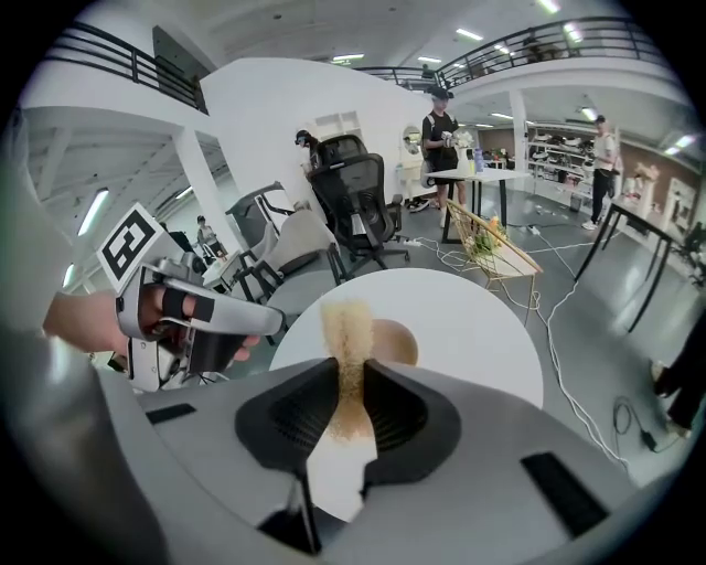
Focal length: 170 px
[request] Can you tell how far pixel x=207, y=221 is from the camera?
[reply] 70.4 in
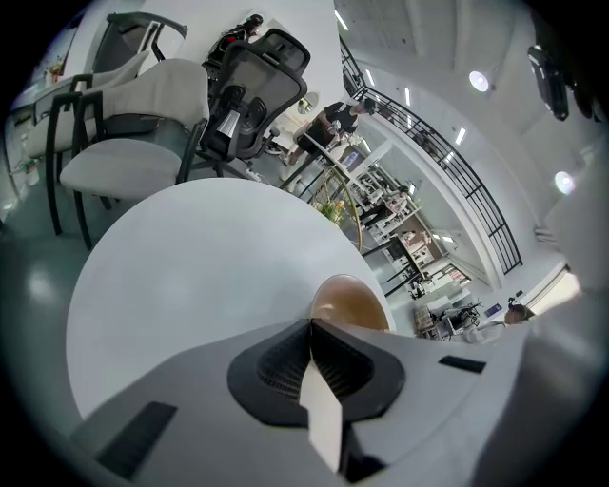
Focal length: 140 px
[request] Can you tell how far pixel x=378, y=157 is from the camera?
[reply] 146.8 in
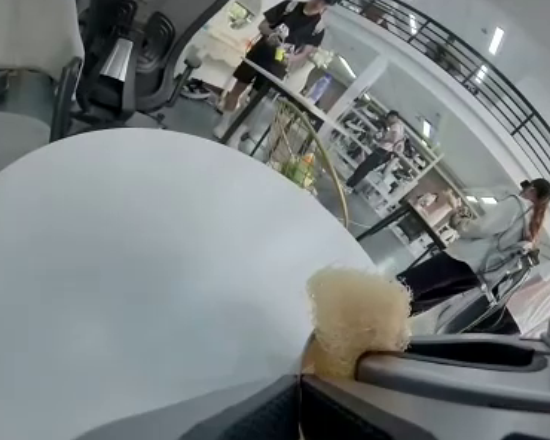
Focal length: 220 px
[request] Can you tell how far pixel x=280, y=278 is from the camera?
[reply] 8.4 in
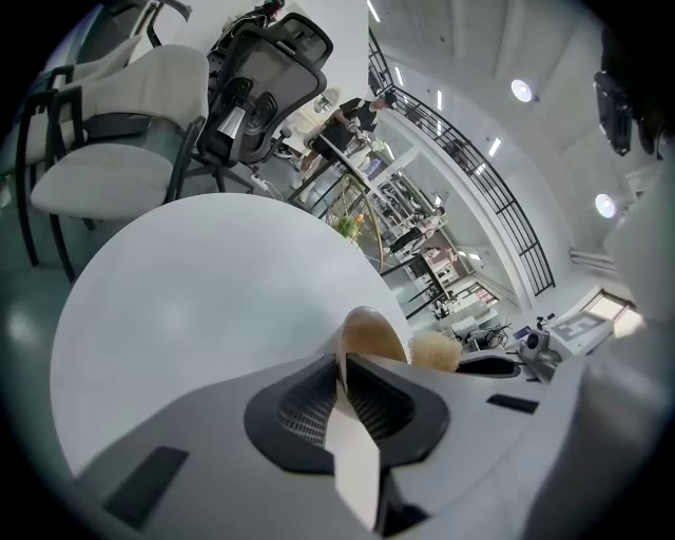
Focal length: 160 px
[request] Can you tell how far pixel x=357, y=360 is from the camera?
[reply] 3.8 in
